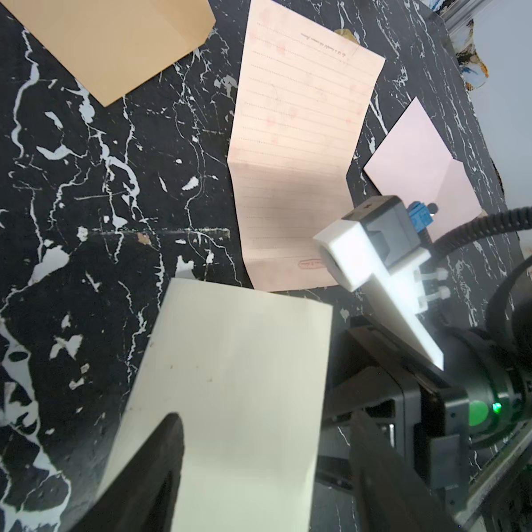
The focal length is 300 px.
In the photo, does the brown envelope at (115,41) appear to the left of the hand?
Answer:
Yes
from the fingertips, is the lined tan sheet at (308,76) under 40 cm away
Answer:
Yes
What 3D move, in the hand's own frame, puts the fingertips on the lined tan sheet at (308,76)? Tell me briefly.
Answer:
Move 3.2 cm right, 10.3 cm up and 20.8 cm forward.
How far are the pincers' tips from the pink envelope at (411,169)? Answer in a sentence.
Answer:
Measured from the fingertips, the pink envelope at (411,169) is 38.6 cm away.
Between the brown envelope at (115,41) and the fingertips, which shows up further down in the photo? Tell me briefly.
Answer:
In the photo, the fingertips appear further down.
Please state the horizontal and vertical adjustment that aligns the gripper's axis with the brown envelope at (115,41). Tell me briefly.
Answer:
Go 10.7 cm left and 12.2 cm up.
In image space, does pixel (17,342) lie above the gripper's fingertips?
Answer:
Yes.
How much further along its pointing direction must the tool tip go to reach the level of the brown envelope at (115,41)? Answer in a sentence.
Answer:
The axial distance from the jaws to the brown envelope at (115,41) is 18.9 cm.
